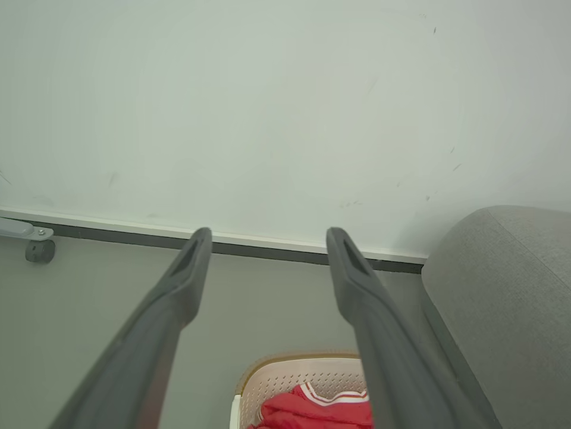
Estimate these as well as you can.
Input: Is it the case that pixel column 287, row 328 is closer to the camera than pixel column 398, row 221? Answer in JSON.
Output: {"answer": true}
Input: Checking: how far is pixel column 300, row 91 from my camera right now, in metres? Answer in JSON.
Output: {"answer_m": 0.583}
Input: Can you tell how far pixel column 312, row 303 is from the camera, in metres? Answer in JSON.
Output: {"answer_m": 0.718}
Input: Pixel column 212, row 283 is how far from pixel column 157, row 265, in metres? Answer in JSON.
Output: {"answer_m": 0.147}
Input: Estimate the distance from the camera to pixel column 39, row 222. Give it in metres. Answer in JSON.
Output: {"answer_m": 0.663}
Input: What's the depth of pixel column 157, row 265 in this frame, in metres? Answer in JSON.
Output: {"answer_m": 0.702}
Input: please estimate depth for pixel column 212, row 283
Give it in metres. Answer in JSON.
Output: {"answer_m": 0.701}
